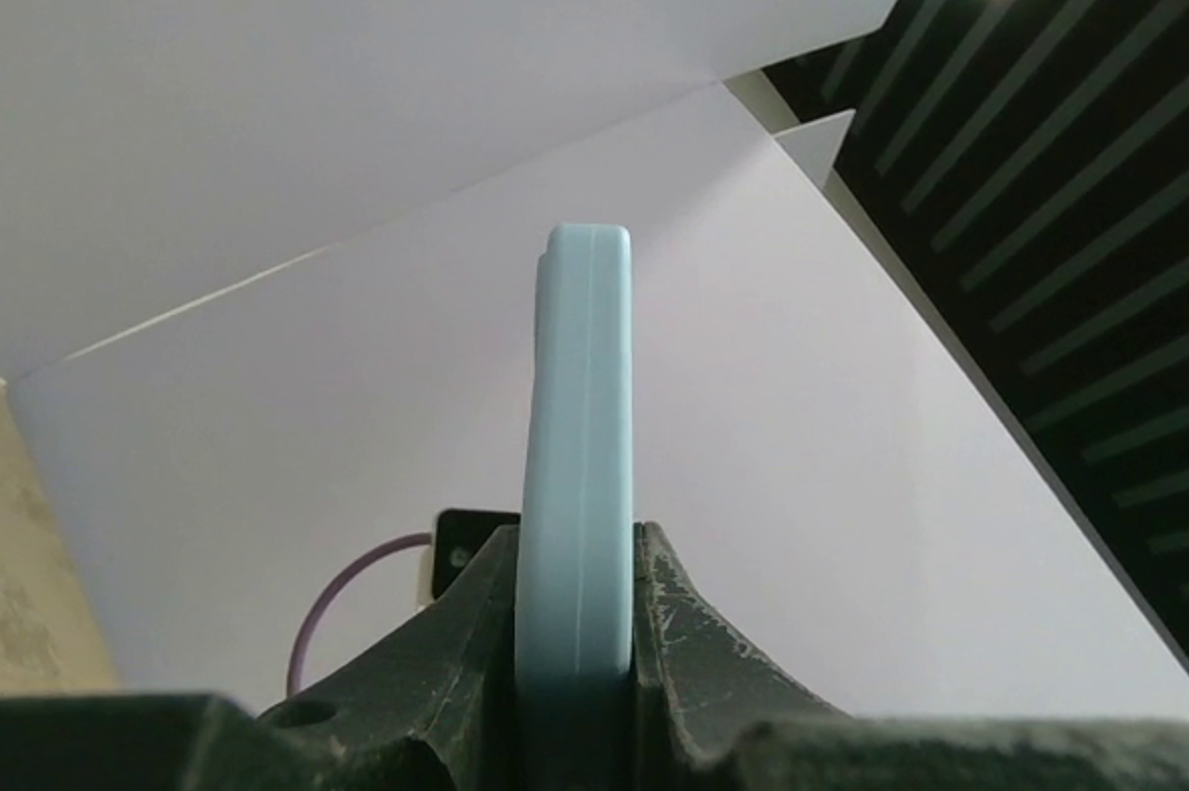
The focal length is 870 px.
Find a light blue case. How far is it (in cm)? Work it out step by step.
Position in the image: (578, 501)
Endpoints: (519, 545), (630, 548)
Size in the image = √((630 − 519)² + (548 − 545)²) = 111 px
Physical size ≈ 1.2 cm
Distance = focal length × physical size / size in the image = 870 × 1.2 / 111 = 9.4 cm
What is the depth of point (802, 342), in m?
0.997
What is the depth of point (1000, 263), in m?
2.612
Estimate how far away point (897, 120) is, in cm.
279.1
